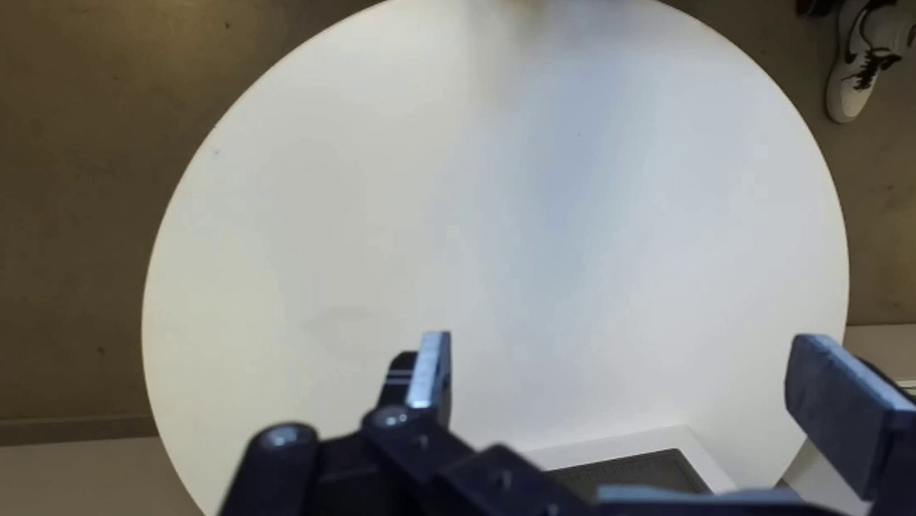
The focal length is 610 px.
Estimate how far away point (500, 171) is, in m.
0.715
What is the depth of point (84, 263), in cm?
139.3
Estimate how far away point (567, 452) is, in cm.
83.0
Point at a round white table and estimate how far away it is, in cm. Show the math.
Pixel: (501, 234)
Opposite edges: (149, 262), (842, 221)
Span in pixels = √((842 − 149)² + (262 − 221)²) = 694 px
Real span ≈ 84.1 cm
Distance from the camera = focal length × real span ÷ span in pixels = 610 × 84.1 ÷ 694 = 73.9 cm
